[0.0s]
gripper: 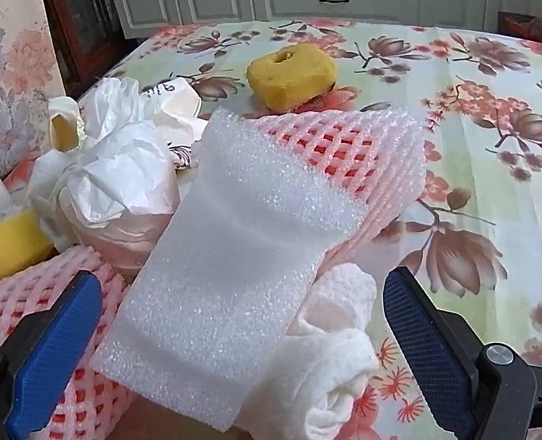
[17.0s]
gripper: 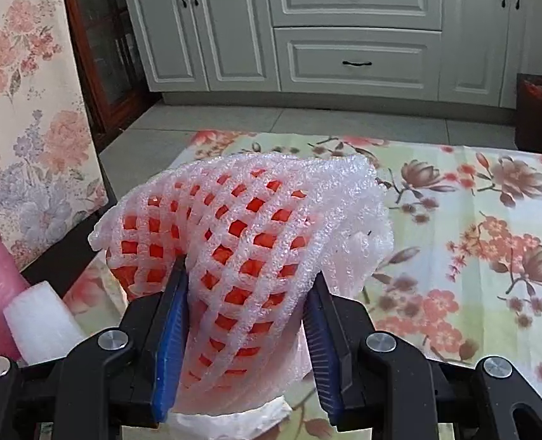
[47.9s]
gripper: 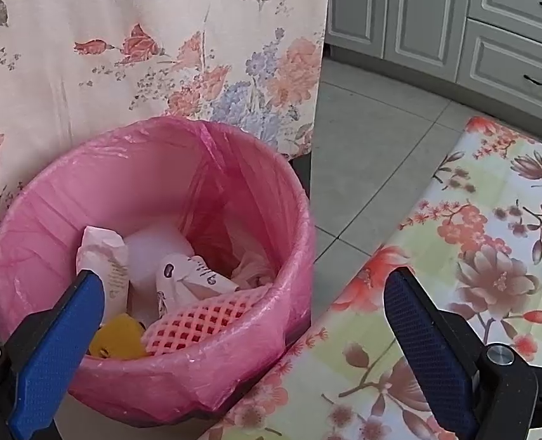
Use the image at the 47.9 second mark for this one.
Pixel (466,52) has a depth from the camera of 143.6 cm.
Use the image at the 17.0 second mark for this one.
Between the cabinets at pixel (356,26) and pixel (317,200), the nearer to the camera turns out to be pixel (317,200).
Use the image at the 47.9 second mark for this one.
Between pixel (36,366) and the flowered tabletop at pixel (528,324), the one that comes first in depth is pixel (36,366).
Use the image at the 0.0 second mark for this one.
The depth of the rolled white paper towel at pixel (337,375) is 12.8 cm.
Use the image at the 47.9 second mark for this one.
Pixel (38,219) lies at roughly 29.5 cm from the camera.
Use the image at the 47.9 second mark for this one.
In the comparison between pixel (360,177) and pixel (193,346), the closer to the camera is pixel (193,346).
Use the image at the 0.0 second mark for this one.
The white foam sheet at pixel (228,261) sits 12.3 cm from the camera.
